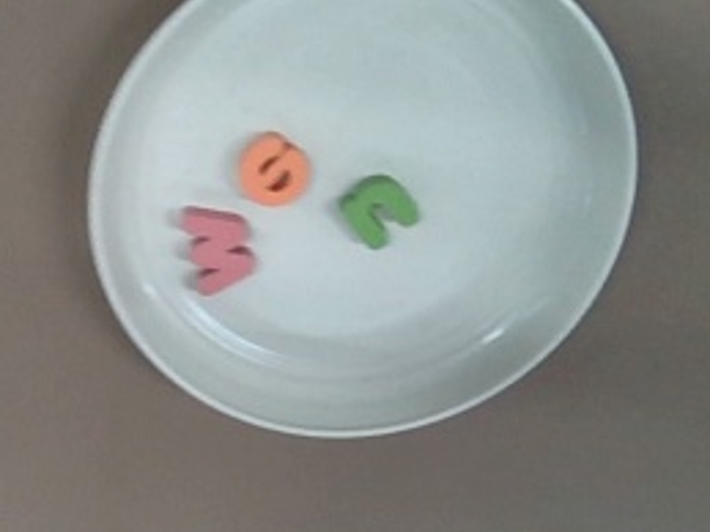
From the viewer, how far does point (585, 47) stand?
385 mm

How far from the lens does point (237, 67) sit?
387 mm

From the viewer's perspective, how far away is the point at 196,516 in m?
0.48

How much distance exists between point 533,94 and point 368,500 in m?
0.20

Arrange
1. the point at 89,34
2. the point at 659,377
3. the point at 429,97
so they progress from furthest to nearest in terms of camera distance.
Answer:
the point at 659,377
the point at 429,97
the point at 89,34

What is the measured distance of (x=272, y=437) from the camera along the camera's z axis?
0.47 metres

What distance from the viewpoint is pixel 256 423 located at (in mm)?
432

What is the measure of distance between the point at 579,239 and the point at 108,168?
180mm

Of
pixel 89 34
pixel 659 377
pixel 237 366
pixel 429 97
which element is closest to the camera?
pixel 89 34

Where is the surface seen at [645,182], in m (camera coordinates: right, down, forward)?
(0.110, -0.031, 0.436)

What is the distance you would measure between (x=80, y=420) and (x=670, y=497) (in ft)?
0.91

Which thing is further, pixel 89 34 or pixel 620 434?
pixel 620 434

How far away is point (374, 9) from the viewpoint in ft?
1.26

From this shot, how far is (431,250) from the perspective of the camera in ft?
1.42

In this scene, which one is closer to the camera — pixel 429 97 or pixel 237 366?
pixel 429 97

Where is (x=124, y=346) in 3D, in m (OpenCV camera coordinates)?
(-0.096, 0.034, 0.435)

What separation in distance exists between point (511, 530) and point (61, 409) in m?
0.22

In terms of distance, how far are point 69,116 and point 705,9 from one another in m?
0.23

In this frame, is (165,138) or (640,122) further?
(640,122)

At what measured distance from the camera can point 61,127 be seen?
0.39 m

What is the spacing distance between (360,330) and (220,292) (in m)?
0.06

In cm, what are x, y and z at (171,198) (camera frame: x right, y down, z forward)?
(-7.0, -2.5, 40.4)

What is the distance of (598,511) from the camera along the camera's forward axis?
0.51 meters
